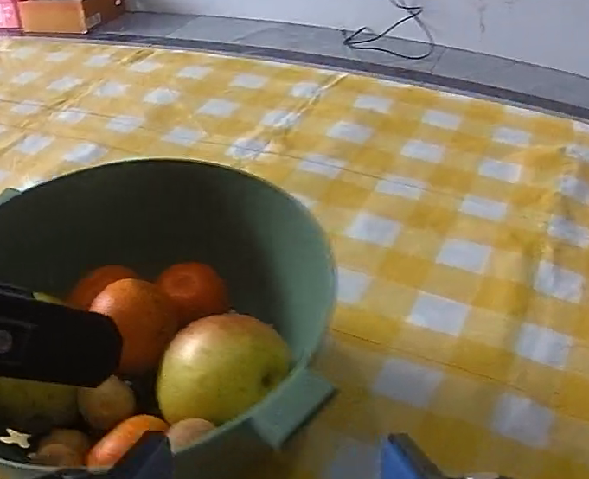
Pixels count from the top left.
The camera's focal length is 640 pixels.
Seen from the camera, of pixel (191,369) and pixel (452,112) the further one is pixel (452,112).
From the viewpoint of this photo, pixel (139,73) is 25 inches away.
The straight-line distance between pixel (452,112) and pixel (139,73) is 12 inches.
